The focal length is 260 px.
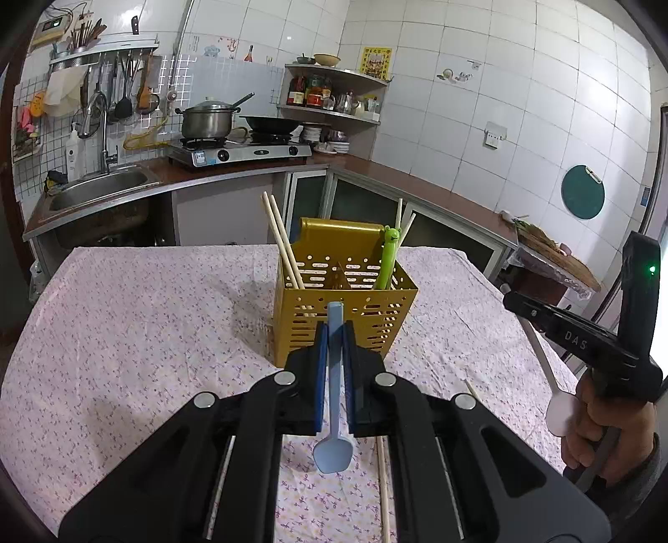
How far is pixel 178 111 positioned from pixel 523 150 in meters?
1.914

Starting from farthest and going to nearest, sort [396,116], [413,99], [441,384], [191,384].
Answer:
[396,116] → [413,99] → [441,384] → [191,384]

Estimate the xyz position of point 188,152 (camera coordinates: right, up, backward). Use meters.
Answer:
(-0.582, 0.462, -0.845)

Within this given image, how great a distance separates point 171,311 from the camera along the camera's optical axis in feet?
1.065

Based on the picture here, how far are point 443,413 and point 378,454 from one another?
0.764 feet

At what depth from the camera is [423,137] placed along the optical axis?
156.5 cm

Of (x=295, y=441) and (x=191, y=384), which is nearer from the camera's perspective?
(x=295, y=441)

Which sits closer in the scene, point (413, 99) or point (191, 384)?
point (191, 384)

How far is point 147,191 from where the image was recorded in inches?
27.02

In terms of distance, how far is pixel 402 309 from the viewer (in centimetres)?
29.6

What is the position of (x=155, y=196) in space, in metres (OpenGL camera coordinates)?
(-0.715, 0.282, -0.830)

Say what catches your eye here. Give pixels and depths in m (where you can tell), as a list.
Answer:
- floral tablecloth (126, 335): 0.264 m
- yellow perforated utensil holder (349, 307)
- green frog-topped utensil (388, 259): 0.324 m
- light blue spoon (333, 401)
- pale spoon (557, 407)

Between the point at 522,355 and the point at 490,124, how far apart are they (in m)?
1.521

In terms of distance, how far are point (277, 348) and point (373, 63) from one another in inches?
83.24

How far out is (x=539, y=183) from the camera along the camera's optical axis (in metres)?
1.181

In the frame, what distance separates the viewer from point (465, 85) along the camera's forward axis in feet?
4.027

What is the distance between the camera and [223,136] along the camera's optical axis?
1.011 m

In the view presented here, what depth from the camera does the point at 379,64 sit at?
1.505m
